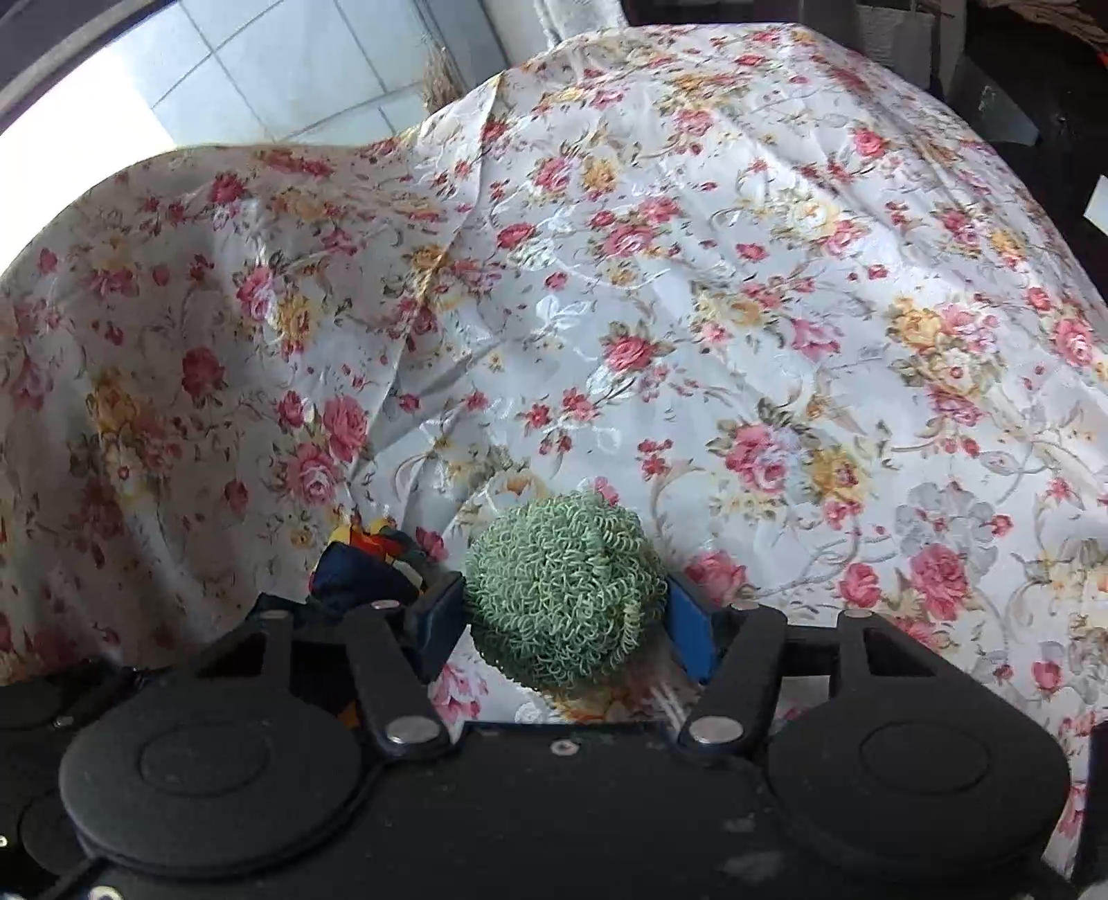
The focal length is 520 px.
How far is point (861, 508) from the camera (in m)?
0.161
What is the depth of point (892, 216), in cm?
21.2
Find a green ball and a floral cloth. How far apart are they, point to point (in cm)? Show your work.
Green ball: pixel (561, 589), depth ≈ 12.4 cm
Floral cloth: pixel (797, 333), depth ≈ 19.8 cm
Offset across the image ≈ 12.9 cm
Depth offset = 19.8 - 12.4 = 7.4 cm
Total distance = √(offset across the image² + depth offset²) = √(12.9² + 7.4²) = 14.9 cm
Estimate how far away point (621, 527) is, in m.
0.133
